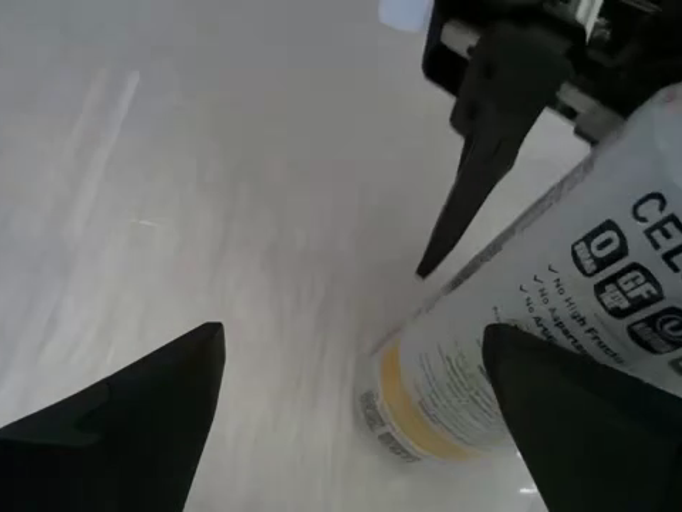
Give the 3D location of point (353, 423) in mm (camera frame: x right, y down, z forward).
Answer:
(5, 70, 193)

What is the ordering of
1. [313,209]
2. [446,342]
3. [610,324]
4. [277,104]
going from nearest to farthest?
1. [610,324]
2. [446,342]
3. [313,209]
4. [277,104]

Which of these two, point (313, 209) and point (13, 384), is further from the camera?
point (313, 209)

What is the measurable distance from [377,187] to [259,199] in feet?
0.233

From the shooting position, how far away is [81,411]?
61 mm

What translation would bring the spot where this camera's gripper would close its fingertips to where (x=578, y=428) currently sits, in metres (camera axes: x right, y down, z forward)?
(0.036, 0.008, -0.032)

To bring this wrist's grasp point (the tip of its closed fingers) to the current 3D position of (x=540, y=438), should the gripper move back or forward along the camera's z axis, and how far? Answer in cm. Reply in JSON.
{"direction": "back", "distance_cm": 2.1}

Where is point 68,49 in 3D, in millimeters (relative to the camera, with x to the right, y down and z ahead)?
(-151, -115, 245)

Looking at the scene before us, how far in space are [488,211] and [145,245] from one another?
7.81 inches

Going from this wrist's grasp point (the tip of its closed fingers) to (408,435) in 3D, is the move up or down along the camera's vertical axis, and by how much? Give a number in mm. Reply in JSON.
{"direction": "down", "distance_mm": 41}

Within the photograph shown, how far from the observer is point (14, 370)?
0.160 meters

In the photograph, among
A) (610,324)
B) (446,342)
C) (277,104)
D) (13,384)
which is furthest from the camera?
(277,104)

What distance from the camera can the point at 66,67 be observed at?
238mm

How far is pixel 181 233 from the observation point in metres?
0.211

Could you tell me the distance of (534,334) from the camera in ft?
0.347

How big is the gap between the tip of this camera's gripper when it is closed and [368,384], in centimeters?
7.5

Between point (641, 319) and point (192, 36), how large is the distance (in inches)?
11.34

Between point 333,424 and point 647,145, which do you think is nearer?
point 647,145

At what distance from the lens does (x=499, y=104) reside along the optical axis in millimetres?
150

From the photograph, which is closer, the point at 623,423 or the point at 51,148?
the point at 623,423

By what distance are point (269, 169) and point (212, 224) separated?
0.049 meters

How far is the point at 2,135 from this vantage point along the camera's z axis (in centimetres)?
20.5

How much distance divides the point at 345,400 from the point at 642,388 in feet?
0.452

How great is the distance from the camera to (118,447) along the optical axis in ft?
0.192

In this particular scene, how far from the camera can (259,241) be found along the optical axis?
22.3 centimetres

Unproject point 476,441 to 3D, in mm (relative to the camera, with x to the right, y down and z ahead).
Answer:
(40, 56, 139)

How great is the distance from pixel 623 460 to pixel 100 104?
259mm
